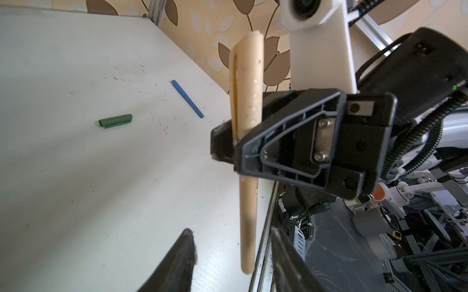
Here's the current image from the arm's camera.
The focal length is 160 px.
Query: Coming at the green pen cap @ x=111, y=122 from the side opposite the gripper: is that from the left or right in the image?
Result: Left.
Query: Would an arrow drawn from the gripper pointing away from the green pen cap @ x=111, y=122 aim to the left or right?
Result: Right.
